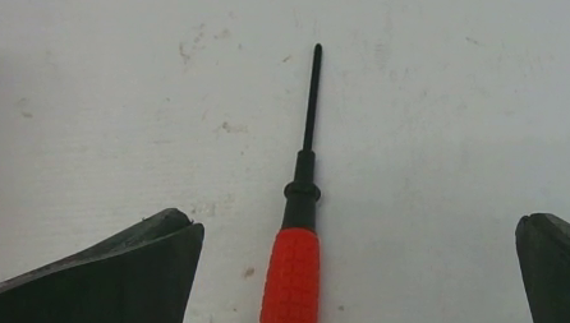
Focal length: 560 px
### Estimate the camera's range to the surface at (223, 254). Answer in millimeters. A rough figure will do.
250 mm

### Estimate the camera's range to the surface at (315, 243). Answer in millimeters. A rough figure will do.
237 mm

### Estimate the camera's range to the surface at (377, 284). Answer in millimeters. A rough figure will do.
243 mm

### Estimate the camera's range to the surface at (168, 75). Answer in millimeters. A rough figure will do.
291 mm

